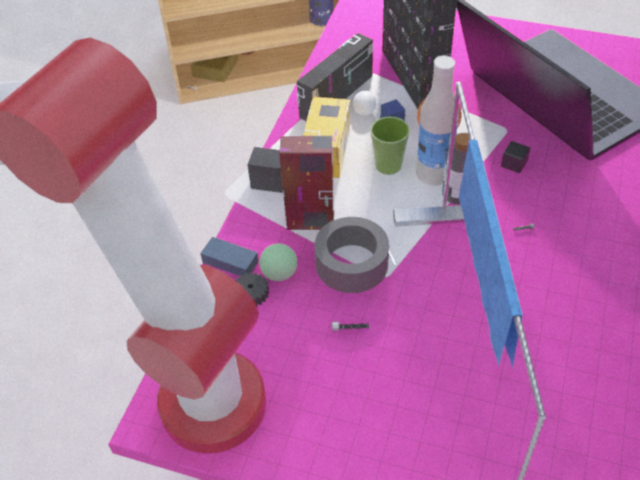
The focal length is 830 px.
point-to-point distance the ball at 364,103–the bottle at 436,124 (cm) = 22
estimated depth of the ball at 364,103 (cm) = 148
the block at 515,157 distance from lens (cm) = 138
